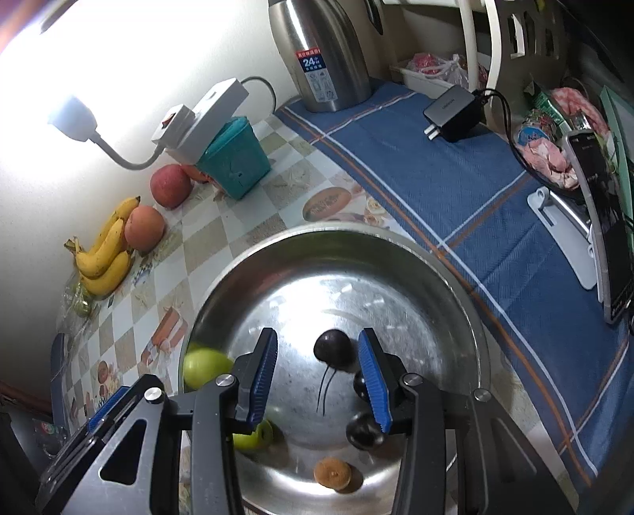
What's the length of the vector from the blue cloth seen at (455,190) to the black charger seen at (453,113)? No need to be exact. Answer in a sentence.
The straight-line distance between the blue cloth seen at (455,190) and the black charger seen at (453,113) is 0.10 m.
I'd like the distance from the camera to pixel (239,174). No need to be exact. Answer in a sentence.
The estimated depth of pixel (239,174) from the camera is 0.27 m.
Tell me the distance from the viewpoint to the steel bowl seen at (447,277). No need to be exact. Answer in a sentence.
The image puts the steel bowl seen at (447,277) at a depth of 0.14 m.
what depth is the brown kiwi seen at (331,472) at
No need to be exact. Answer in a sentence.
Looking through the camera, the brown kiwi seen at (331,472) is about 0.12 m away.
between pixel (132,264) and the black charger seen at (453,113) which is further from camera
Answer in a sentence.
Between pixel (132,264) and the black charger seen at (453,113), the more distant from the lens is pixel (132,264).
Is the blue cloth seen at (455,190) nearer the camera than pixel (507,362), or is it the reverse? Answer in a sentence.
Out of the blue cloth seen at (455,190) and pixel (507,362), closest to the camera is pixel (507,362).
